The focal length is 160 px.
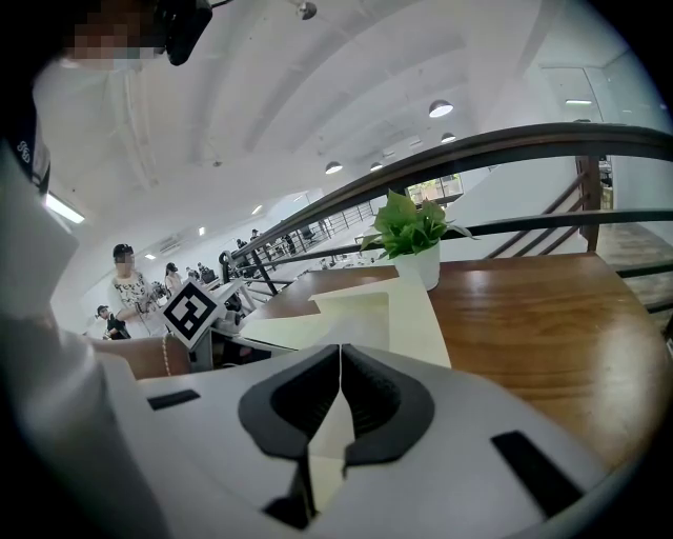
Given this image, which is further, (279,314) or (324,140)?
(324,140)

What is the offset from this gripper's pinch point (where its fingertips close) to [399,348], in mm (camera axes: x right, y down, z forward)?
(74, 36, 54)

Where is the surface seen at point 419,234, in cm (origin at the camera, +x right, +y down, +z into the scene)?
(14.7, -6.4, 27.0)

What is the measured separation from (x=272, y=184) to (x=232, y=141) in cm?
158.1

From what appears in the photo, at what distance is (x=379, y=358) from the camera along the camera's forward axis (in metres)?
0.080

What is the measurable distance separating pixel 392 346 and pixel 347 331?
140mm

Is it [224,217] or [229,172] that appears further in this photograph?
[224,217]

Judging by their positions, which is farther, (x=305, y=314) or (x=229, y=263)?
(x=229, y=263)

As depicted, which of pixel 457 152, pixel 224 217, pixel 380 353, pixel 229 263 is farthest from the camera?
pixel 224 217

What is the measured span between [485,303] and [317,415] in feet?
1.008

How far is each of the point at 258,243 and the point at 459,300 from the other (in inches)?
51.65

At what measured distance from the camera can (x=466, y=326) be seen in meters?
0.204

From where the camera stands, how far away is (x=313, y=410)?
0.072 metres

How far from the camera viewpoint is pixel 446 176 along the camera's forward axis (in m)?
0.326

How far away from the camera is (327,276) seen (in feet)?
2.061

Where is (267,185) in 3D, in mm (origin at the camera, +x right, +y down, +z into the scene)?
(-1992, -2329, 3935)

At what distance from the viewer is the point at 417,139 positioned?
3.923m

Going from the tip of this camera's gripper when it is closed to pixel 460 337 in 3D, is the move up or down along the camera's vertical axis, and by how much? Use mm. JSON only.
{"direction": "down", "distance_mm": 50}

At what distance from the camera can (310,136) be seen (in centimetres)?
349.1

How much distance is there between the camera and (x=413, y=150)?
4.258 m

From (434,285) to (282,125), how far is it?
4.389 m

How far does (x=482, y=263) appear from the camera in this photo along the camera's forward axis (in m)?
0.311

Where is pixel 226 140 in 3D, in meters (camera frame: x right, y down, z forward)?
(-2.417, -2.770, 2.438)

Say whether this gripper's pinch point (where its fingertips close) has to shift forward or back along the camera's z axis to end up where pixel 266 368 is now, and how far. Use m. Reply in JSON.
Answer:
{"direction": "back", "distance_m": 0.040}

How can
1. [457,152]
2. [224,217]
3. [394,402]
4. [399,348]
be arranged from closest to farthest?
[394,402], [399,348], [457,152], [224,217]

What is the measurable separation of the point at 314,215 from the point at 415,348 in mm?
630

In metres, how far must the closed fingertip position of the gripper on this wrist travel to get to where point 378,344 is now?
0.156
